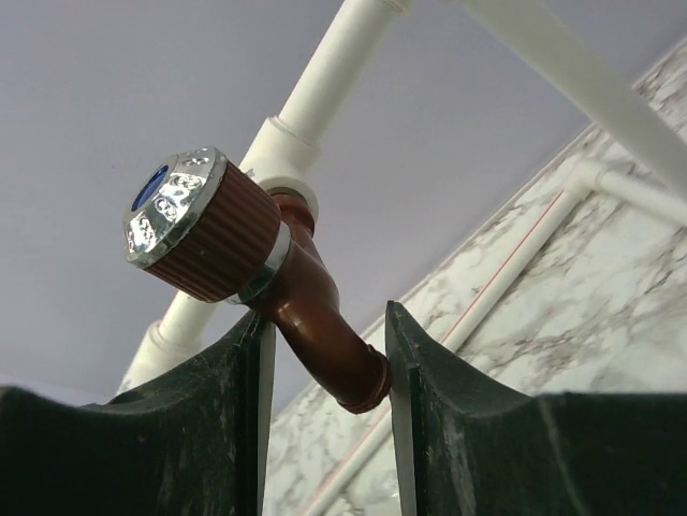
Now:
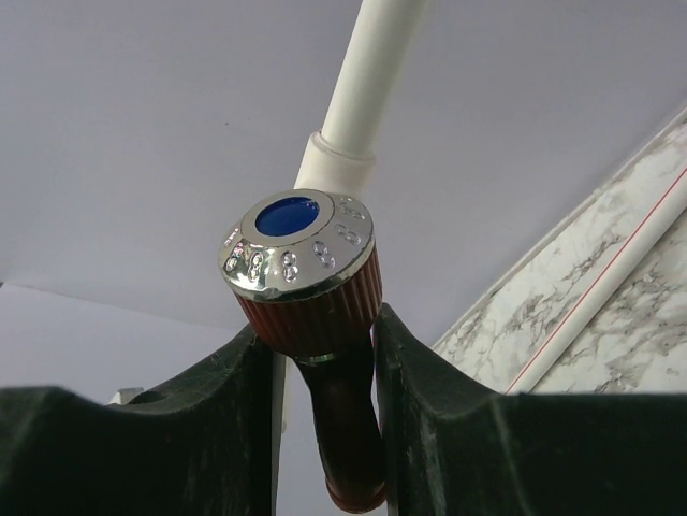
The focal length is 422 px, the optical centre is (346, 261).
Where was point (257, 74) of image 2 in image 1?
[157, 127]
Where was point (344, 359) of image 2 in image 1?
moved
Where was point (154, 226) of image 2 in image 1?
[1, 254]
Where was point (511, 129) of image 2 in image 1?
[371, 213]
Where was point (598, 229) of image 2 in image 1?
[432, 302]
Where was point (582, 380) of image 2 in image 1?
hidden
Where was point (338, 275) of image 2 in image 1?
moved
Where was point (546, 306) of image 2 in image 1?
hidden
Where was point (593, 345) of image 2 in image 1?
hidden
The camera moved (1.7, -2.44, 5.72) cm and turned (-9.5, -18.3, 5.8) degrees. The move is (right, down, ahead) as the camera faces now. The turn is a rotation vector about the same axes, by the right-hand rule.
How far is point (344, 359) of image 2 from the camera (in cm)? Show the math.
In image 1: it moved, so can't triangulate
Depth by eye ~ 11.3 cm
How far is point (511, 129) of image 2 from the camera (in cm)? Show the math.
In image 1: (371, 213)
Lens distortion: small
With the camera's turn undone = (371, 213) rotated by (9.5, 18.3, -5.8) degrees = (508, 123)
Shift in y = 123 - 129 = -6 px, too small to triangulate
Depth by eye ~ 51.4 cm
